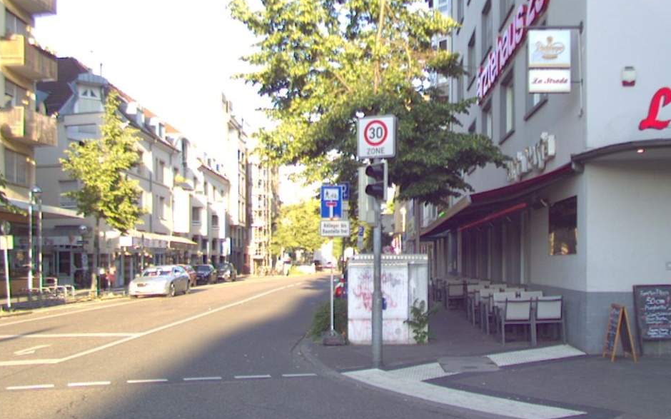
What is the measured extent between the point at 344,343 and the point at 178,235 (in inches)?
1926

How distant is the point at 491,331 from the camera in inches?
615

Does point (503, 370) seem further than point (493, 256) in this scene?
No

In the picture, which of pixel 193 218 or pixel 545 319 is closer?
pixel 545 319

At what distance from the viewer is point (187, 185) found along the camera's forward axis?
59.3m

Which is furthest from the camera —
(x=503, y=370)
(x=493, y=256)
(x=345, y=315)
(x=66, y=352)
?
(x=493, y=256)

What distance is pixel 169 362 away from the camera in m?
11.5

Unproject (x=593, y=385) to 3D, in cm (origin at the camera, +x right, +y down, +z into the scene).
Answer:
(340, 225, 914)

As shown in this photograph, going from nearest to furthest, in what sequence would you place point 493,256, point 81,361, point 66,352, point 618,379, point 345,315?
point 618,379 < point 81,361 < point 66,352 < point 345,315 < point 493,256

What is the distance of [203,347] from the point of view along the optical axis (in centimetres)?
1358

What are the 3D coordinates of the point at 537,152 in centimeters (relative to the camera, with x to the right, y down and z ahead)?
(421, -115, 1482)

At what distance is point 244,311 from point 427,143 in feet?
32.3

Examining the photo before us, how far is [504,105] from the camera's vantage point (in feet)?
64.4

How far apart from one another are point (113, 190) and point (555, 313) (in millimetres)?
24239

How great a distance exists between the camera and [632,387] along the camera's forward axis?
889 cm

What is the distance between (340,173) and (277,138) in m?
14.1

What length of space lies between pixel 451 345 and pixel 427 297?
1093 mm

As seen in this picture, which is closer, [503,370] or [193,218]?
[503,370]

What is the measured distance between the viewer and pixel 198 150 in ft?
229

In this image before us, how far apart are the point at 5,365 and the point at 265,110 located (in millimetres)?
8106

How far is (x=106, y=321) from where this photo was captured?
19.4 m

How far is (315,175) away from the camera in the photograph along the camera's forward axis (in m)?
30.8

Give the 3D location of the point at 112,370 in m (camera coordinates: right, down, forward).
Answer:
(-3.28, 2.32, 10.51)
